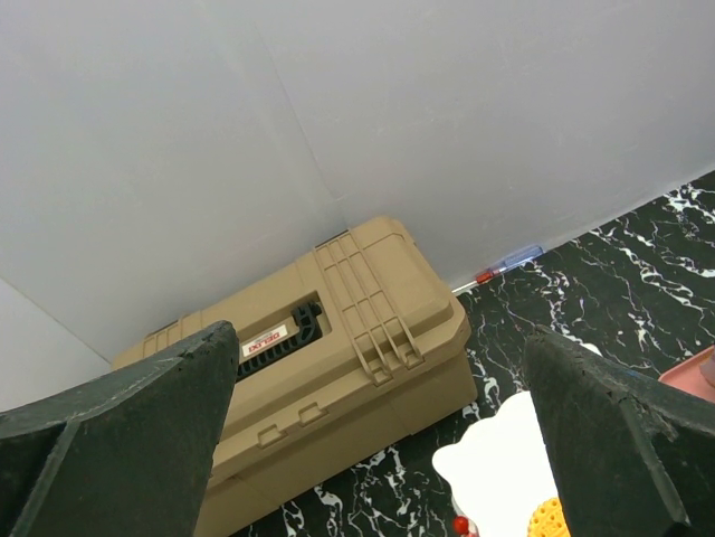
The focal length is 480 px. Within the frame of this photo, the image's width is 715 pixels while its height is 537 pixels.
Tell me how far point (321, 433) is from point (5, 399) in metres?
0.342

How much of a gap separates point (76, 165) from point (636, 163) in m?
0.795

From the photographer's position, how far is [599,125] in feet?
2.303

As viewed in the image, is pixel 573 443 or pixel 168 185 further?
pixel 168 185

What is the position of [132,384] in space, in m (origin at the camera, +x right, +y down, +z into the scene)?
(-0.043, 0.022, 0.095)

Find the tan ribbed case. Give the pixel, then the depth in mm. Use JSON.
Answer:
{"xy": [348, 336], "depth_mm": 522}

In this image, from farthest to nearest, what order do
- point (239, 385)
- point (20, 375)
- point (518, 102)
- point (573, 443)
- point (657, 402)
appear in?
point (518, 102), point (20, 375), point (239, 385), point (573, 443), point (657, 402)

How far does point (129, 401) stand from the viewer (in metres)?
0.090

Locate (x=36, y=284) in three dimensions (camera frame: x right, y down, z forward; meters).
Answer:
(-0.413, 0.021, 0.644)

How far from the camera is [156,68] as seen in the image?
1.814 feet

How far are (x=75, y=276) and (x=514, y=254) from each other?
0.653 meters

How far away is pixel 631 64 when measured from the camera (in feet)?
2.161

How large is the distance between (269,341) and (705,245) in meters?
0.634

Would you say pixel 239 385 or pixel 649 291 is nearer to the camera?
pixel 239 385

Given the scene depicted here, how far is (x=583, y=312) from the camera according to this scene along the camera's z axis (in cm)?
67.7

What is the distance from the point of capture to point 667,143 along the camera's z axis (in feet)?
2.420

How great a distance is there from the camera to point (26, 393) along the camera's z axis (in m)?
0.569

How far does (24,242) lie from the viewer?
2.014ft
